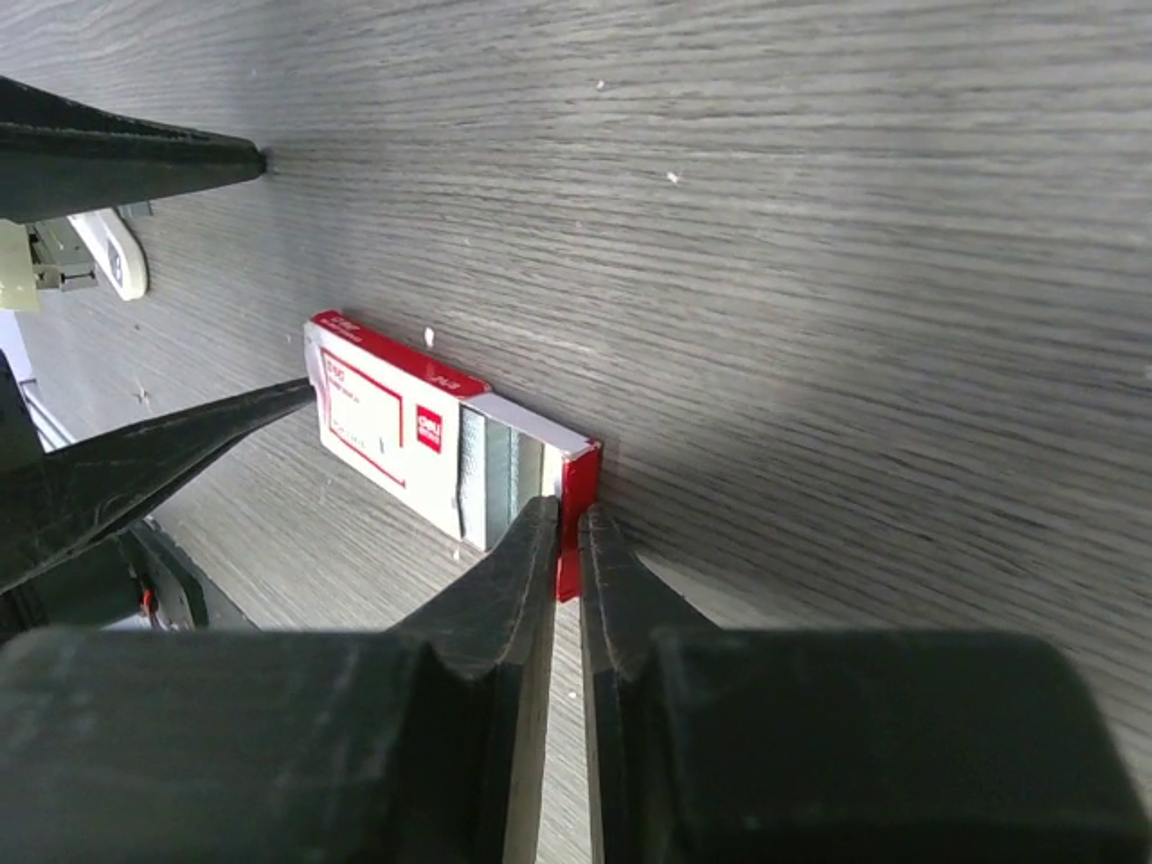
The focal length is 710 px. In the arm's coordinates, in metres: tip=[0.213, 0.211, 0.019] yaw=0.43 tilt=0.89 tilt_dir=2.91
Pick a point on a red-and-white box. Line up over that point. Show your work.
Red-and-white box: at (422, 427)
Spot straight below the gripper: (565, 516)
Gap right in the image ~ -0.042 m
Gap up in the image ~ 0.010 m
Image right, in the arm's axes = (cos(yaw), sin(yaw)) = (cos(0.43), sin(0.43)) = (0.909, 0.417)
Image up, in the arm's axes = (-sin(yaw), cos(yaw)) = (-0.417, 0.909)
Move = gap right * image right + gap up * image up = -0.042 * (0.909, 0.417) + 0.010 * (-0.417, 0.909) = (-0.042, -0.008) m
New position = tip + move = (0.213, 0.211) + (-0.042, -0.008) = (0.171, 0.203) m
Distance to move = sqrt((-0.042)**2 + (-0.008)**2) = 0.043 m
Already lined up (within 0.02 m)? 0.043 >= 0.02, so no
